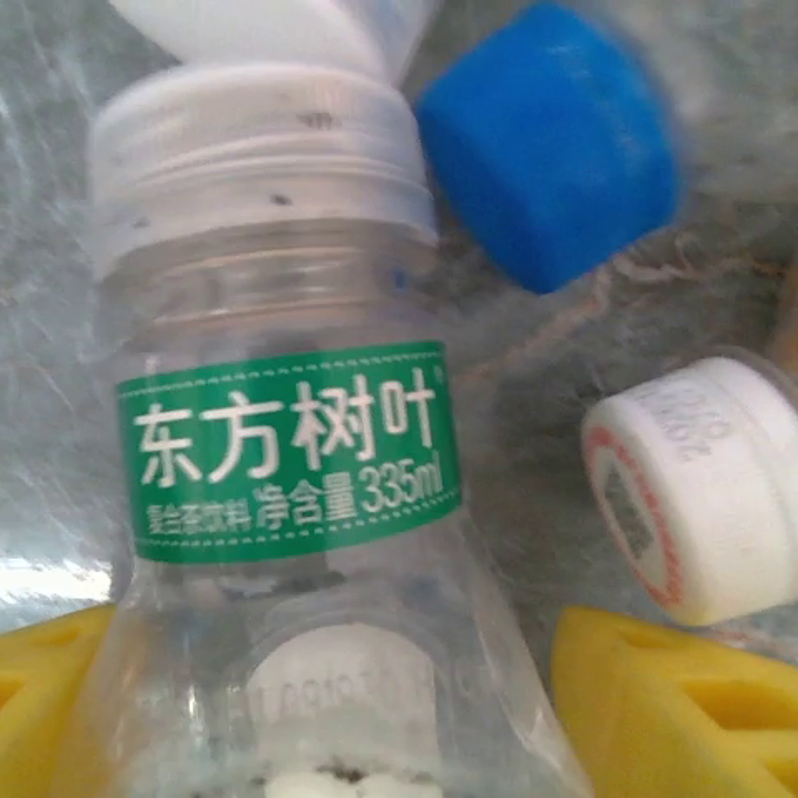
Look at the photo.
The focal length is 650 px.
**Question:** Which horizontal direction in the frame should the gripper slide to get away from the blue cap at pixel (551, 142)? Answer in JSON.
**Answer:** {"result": "left"}

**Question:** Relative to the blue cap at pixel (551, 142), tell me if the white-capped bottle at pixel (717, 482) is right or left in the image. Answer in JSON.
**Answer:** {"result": "right"}

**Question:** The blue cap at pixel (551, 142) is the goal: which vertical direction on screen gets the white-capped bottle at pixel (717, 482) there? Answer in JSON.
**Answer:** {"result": "up"}

